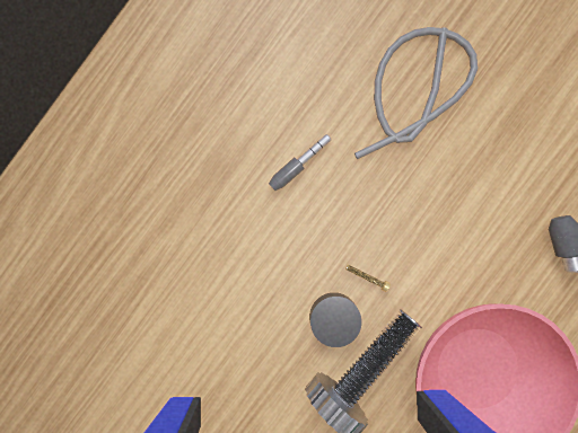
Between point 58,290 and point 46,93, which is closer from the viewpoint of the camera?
point 58,290

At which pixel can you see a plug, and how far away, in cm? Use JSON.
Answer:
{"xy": [296, 165], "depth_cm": 29.8}

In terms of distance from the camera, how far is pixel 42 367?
31.1cm

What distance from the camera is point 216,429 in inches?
12.29

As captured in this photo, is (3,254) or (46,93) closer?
(3,254)

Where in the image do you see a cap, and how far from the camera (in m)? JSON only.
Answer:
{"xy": [335, 319], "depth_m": 0.296}

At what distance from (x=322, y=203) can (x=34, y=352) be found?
25.1cm

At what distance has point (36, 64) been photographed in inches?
17.60

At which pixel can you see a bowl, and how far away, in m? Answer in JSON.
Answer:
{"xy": [505, 369], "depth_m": 0.308}

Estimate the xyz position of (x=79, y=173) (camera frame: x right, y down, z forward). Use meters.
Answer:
(-0.161, -0.033, 0.309)

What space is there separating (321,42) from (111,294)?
253 millimetres

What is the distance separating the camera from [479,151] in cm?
31.0

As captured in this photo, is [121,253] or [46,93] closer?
[121,253]

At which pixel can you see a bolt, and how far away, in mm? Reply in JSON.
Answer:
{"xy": [358, 379], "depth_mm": 281}

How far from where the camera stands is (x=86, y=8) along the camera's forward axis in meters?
0.457

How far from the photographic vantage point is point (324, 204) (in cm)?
31.0

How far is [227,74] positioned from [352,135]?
10.7 centimetres

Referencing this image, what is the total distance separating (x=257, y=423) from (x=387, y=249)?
0.168 meters

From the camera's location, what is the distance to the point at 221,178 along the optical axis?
1.016 feet

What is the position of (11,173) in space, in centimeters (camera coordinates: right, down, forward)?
(-21.3, -3.3, 30.9)

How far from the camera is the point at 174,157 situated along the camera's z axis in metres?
0.309
